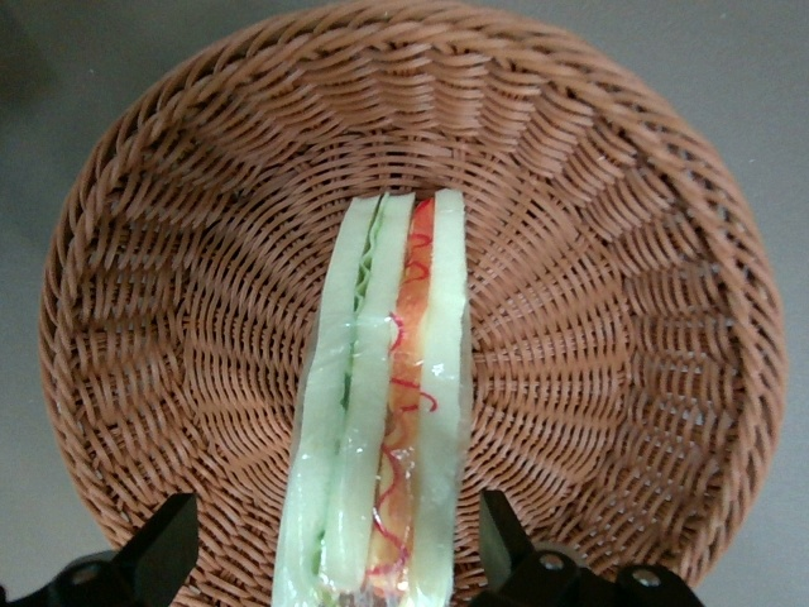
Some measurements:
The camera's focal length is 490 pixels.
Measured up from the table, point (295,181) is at 1.5 cm.
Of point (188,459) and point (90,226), point (90,226) is higher.
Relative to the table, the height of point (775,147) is 0.0 cm.
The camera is 23.2 cm above the table.
